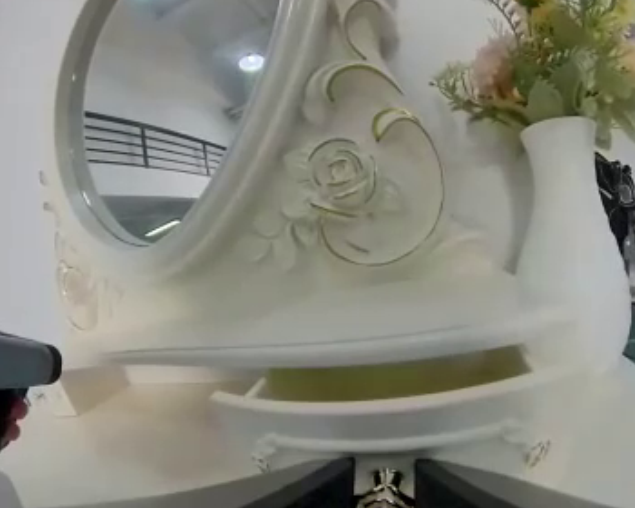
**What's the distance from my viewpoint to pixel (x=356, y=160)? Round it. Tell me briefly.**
Relative to the camera, pixel (x=356, y=160) sits at a depth of 24 centimetres.

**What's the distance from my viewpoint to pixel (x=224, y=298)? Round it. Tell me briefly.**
Relative to the camera, pixel (x=224, y=298) sits at a depth of 32 centimetres.

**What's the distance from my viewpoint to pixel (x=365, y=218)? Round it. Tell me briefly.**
Relative to the camera, pixel (x=365, y=218) sits at a depth of 24 centimetres.

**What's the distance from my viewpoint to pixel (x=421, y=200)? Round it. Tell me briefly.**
Relative to the camera, pixel (x=421, y=200) sits at a depth of 23 centimetres.

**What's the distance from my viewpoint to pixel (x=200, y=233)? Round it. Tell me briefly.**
Relative to the camera, pixel (x=200, y=233) sits at a depth of 30 centimetres.

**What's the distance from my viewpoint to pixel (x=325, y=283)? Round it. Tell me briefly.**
Relative to the camera, pixel (x=325, y=283) sits at a depth of 26 centimetres.

